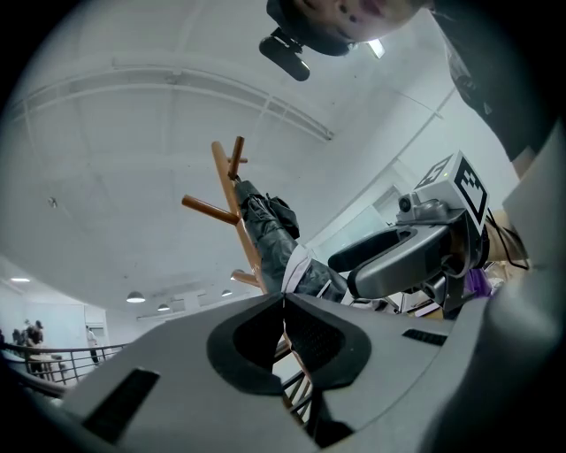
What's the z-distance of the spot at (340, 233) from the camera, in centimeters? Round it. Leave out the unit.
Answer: 434
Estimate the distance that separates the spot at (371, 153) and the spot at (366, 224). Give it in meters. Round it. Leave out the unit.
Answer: 2.31
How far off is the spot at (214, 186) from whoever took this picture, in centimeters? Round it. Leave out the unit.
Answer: 231
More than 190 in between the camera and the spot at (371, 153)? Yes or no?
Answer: No
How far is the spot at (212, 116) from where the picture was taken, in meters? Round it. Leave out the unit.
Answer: 1.37
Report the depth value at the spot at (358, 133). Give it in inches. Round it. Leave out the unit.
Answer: 89
